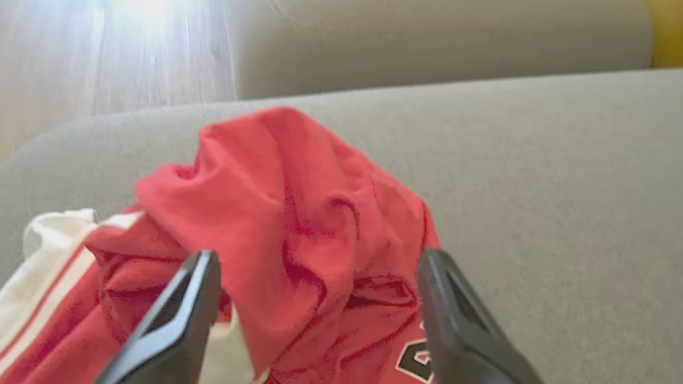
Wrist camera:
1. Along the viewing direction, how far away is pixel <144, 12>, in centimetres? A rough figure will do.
115 cm
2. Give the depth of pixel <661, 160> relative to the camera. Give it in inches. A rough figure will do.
19 in
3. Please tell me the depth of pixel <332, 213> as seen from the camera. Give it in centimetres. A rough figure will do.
23 cm
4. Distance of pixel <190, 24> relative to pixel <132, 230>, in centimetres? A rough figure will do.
106 cm
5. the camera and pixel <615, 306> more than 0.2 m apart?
Yes
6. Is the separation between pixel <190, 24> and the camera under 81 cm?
No
